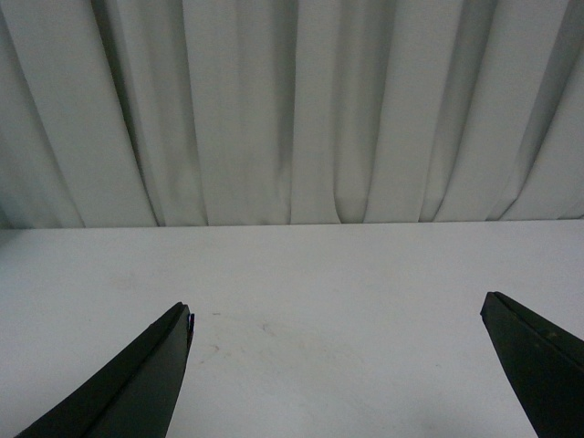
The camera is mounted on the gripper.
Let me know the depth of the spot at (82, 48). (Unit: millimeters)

466 mm.

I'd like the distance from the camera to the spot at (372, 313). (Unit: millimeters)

460 mm.

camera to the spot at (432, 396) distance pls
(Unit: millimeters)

358 mm.

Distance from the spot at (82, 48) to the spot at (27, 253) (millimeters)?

340 mm.

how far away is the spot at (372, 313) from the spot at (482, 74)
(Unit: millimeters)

355 mm.

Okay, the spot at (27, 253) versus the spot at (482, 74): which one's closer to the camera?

The spot at (482, 74).

